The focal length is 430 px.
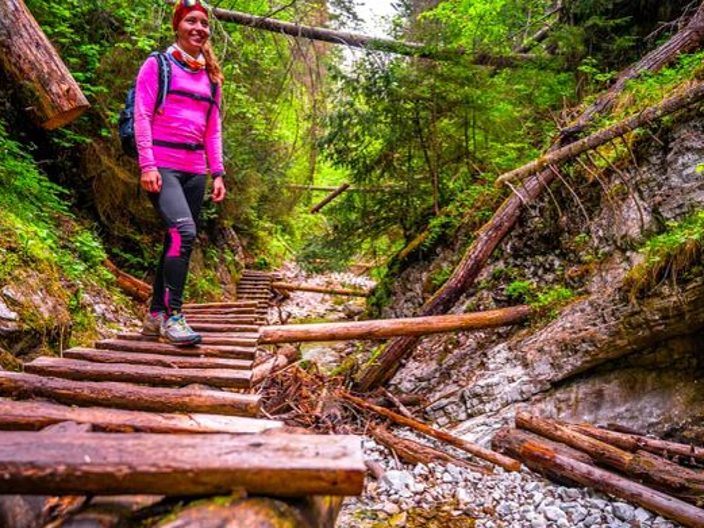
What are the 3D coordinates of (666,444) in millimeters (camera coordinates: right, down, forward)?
(3017, 1727, 3985)

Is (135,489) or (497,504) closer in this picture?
(135,489)

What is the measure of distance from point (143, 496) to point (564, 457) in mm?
3902

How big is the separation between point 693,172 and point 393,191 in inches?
185

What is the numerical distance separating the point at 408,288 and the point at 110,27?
6.69 metres

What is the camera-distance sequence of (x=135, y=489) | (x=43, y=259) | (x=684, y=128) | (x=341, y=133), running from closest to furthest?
(x=135, y=489) < (x=43, y=259) < (x=684, y=128) < (x=341, y=133)

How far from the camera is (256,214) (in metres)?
12.6

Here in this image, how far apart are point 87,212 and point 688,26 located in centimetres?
1003

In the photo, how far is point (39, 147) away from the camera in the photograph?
6.62 m

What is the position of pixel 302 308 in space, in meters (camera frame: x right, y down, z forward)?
(-1.41, 1.27, 12.63)

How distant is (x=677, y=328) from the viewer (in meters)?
4.33

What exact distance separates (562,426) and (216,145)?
14.9 feet

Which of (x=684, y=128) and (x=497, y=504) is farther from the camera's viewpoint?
(x=684, y=128)

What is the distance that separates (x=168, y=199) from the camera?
143 inches

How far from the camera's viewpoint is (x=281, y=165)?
10.7 meters

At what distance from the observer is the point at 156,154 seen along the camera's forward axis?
3.68 metres

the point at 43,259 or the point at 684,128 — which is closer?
the point at 43,259

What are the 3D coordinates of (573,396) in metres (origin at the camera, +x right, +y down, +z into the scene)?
(2.62, 1.55, 4.96)

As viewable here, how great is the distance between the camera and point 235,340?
3.95 m

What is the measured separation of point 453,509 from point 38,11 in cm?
798

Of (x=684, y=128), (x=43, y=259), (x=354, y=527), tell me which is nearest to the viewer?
(x=354, y=527)

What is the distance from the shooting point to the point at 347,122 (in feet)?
25.2

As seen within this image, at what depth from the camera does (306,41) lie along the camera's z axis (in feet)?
34.7
